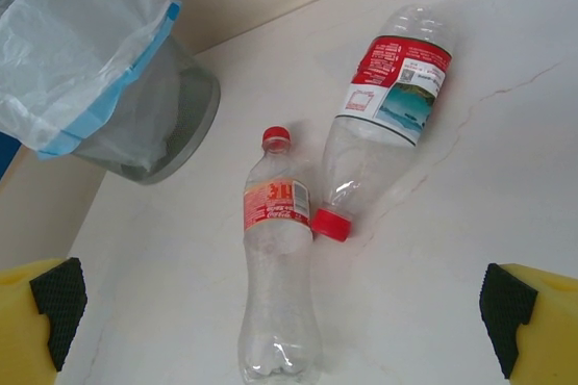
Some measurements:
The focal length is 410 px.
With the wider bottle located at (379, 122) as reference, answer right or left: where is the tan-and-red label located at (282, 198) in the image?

left

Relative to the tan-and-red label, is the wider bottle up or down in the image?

up

